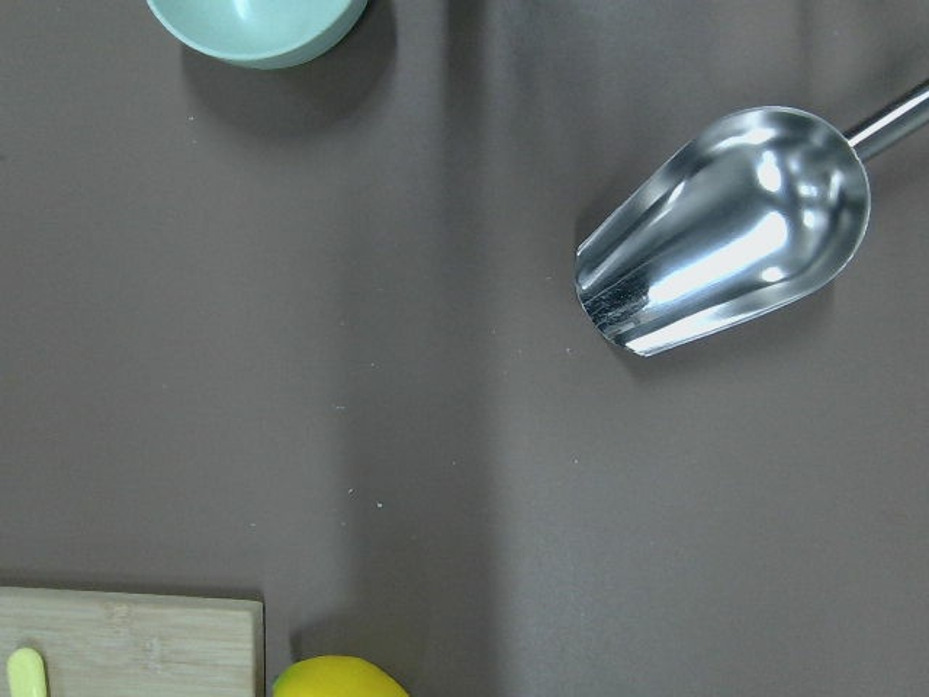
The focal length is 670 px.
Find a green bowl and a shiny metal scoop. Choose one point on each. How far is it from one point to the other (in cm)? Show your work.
Green bowl: at (266, 35), depth ≈ 39.9 cm
Shiny metal scoop: at (752, 217), depth ≈ 34.3 cm
Difference in the image plane ≈ 29.0 cm
Depth difference = 39.9 − 34.3 = 5.6 cm
Straight-line distance = √(difference in the image plane² + depth difference²) = √(29.0² + 5.6²) = 29.5 cm
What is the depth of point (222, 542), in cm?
41.0
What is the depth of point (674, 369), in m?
0.376
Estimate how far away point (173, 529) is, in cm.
41.4
